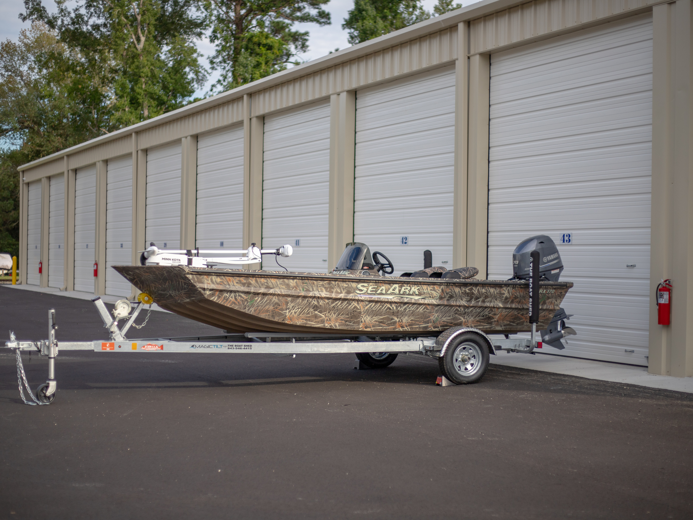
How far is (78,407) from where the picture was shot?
6.14 meters

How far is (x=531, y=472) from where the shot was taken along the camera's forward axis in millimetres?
4296

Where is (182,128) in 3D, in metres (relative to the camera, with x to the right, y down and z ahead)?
(-5.14, -4.10, 20.09)

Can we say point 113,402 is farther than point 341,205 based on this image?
No

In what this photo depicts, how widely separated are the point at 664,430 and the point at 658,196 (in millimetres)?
4122

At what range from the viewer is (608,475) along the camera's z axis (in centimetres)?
424

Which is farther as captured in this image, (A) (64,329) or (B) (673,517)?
(A) (64,329)

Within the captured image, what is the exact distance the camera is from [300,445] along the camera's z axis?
4898 millimetres

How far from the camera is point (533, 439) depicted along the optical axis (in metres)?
5.11

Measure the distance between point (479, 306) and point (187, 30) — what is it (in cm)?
3854

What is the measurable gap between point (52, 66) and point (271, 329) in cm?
4718

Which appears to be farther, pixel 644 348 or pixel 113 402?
pixel 644 348

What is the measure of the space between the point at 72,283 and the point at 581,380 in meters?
24.5

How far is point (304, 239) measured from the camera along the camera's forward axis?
15527 millimetres

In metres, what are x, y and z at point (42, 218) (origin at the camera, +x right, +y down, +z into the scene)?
(-14.50, -1.99, 30.72)

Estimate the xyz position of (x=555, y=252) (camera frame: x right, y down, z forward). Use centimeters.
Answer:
(279, -10, 850)

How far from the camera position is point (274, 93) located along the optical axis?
16.4 meters

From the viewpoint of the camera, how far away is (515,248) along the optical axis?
10.2m

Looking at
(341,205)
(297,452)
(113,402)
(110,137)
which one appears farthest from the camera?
(110,137)

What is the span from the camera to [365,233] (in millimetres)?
13926

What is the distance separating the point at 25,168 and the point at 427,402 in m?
32.0

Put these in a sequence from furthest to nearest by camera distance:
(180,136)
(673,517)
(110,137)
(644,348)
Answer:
(110,137) → (180,136) → (644,348) → (673,517)

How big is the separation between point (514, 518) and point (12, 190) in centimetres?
5812
